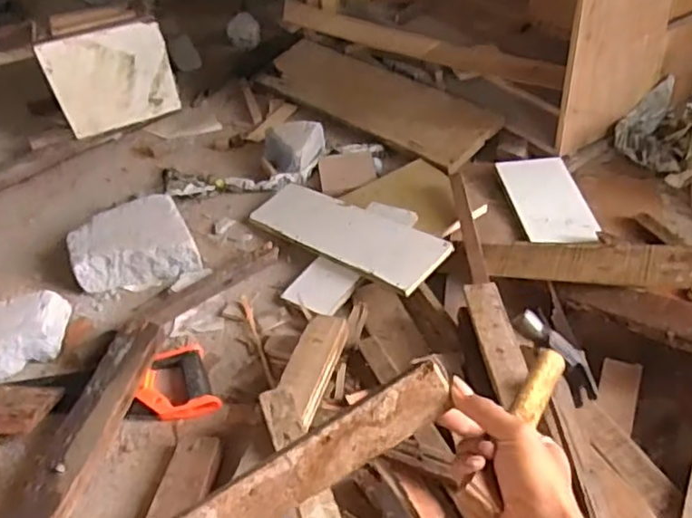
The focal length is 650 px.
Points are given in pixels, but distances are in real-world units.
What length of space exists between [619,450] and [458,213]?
48.8cm

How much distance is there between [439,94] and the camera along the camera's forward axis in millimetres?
1523

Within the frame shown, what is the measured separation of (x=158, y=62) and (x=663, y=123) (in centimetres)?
112.4

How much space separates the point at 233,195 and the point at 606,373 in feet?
2.553

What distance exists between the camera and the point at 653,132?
1325 mm

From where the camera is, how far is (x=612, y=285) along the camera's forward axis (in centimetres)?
92.9

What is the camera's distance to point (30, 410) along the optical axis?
923 mm

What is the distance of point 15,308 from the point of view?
3.446ft

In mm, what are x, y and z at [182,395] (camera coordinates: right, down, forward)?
(-242, 202, 969)

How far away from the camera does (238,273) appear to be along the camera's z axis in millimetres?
1137

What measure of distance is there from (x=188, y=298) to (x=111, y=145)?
0.610 metres

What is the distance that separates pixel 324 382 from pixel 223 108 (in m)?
0.938

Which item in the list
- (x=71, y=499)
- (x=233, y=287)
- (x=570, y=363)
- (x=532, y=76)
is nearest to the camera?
(x=570, y=363)

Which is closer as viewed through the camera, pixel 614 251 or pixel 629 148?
pixel 614 251

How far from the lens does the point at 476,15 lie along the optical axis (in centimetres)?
178.3

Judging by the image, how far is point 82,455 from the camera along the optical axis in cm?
85.9

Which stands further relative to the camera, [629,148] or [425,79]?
[425,79]

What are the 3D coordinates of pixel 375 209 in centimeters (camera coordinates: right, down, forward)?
(5.4, -8.9, 116.3)

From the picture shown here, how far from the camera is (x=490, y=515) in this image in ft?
1.353

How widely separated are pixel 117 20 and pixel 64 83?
18.1cm

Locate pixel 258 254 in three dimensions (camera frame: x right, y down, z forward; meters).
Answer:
(-0.154, -0.007, 1.140)

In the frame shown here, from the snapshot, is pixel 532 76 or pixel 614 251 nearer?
pixel 614 251

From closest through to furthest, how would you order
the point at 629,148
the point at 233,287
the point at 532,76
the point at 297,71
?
the point at 233,287, the point at 629,148, the point at 532,76, the point at 297,71
